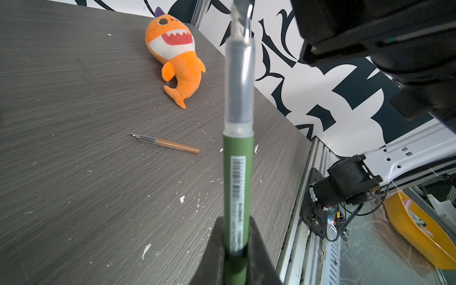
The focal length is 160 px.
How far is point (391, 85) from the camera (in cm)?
50.7
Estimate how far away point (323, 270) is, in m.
0.315
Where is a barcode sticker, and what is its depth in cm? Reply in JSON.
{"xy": [238, 160], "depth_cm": 5.9}
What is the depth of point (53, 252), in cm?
16.5
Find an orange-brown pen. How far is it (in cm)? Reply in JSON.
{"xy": [159, 141], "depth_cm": 28.8}
